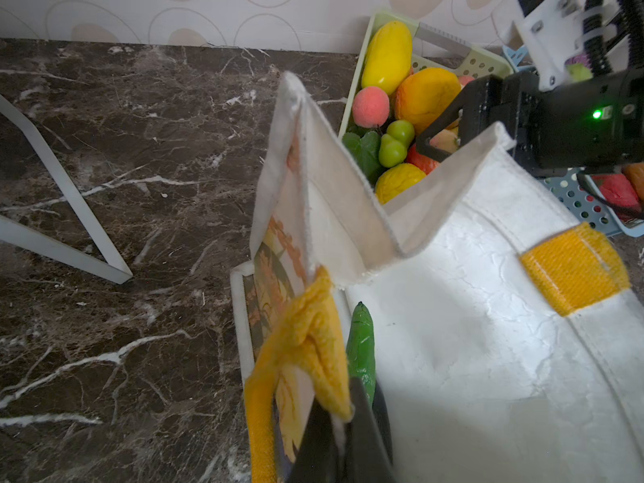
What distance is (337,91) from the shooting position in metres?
0.407

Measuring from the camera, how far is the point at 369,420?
72mm

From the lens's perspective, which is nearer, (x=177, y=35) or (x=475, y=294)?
(x=475, y=294)

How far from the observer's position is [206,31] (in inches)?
15.59

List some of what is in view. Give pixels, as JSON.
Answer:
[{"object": "green cucumber", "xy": [361, 347]}, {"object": "yellow handle", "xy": [310, 334]}]

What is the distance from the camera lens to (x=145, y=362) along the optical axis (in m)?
0.254

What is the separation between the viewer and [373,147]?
0.294 meters

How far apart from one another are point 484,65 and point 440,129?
0.750ft

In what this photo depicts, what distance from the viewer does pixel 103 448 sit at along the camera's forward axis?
230 mm

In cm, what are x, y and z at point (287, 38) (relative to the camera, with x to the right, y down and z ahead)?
(-5.2, -29.3, 42.2)

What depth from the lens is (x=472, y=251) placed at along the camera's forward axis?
18.3 centimetres

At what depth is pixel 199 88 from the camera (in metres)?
0.368

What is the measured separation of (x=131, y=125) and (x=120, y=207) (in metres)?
0.102

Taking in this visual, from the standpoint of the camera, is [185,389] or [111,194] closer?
[185,389]

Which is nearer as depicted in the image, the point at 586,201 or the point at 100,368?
the point at 100,368

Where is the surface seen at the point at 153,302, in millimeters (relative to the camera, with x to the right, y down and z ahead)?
(-162, 56, 272)

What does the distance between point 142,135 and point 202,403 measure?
28.6 centimetres

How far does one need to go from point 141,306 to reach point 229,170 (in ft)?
0.542
